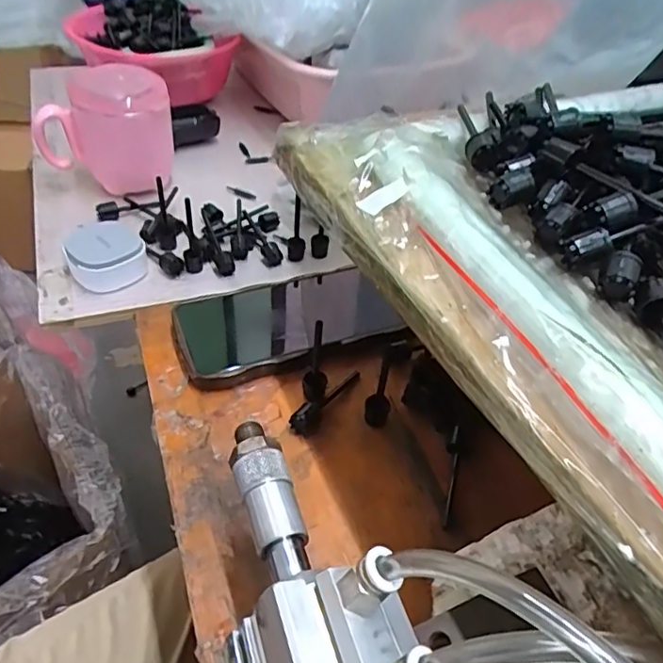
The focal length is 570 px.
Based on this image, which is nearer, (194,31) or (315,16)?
(315,16)

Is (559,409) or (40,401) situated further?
(40,401)

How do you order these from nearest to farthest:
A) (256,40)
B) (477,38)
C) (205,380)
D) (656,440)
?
(656,440) < (205,380) < (256,40) < (477,38)

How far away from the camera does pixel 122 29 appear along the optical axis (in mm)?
589

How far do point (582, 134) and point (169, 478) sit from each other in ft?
0.906

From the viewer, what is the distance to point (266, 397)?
1.189ft

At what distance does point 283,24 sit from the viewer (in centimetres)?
55.9

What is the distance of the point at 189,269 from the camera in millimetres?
448

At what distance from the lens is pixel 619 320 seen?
21.6cm

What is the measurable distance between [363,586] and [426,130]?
0.225m

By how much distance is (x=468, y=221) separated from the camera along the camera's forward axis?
234mm

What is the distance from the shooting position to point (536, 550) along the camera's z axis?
247mm

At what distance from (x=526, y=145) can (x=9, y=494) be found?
0.853m

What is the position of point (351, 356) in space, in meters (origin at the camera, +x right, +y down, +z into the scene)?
(0.014, 0.017, 0.384)

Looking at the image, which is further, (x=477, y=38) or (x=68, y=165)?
(x=477, y=38)

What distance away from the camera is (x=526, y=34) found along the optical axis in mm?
666

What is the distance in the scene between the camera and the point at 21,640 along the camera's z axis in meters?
0.402

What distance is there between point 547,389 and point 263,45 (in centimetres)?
50.5

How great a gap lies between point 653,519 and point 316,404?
219 mm

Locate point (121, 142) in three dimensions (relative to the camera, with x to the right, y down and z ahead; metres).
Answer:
(-0.184, -0.165, 0.497)

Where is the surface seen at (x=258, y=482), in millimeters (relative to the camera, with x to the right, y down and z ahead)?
(-31, 64, 240)

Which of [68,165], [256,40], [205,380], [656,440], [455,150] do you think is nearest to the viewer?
[656,440]

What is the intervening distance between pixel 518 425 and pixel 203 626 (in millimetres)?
180
